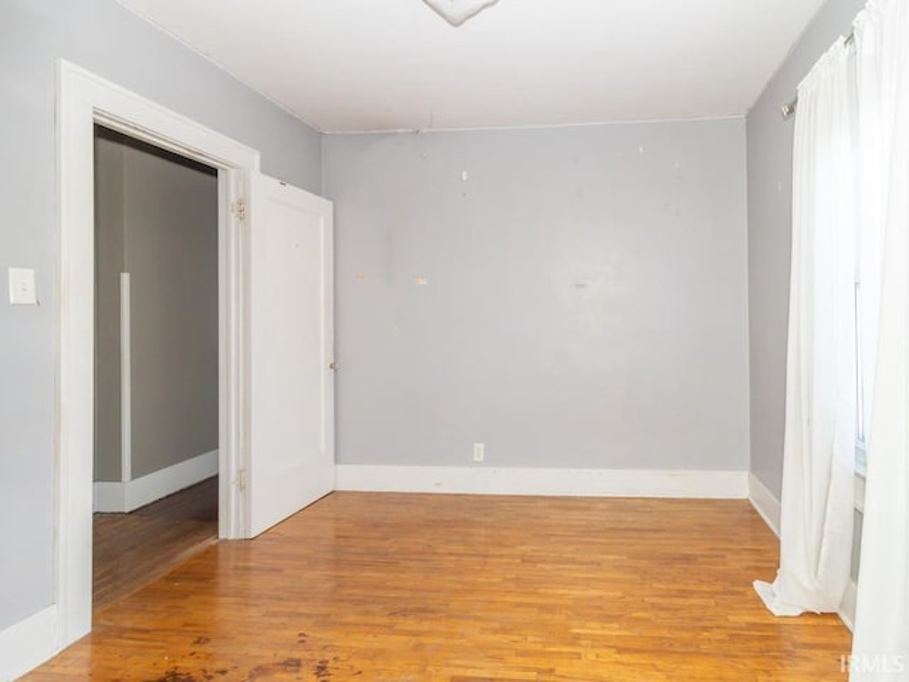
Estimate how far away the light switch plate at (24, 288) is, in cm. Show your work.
Edges: (23, 267), (23, 305)
Real size ≈ 12.8 cm
Apparent size = 305 - 267 = 38 px
Focal length ≈ 670 px
Depth = focal length · real size / apparent size = 670 · 12.8 / 38 = 225.7 cm
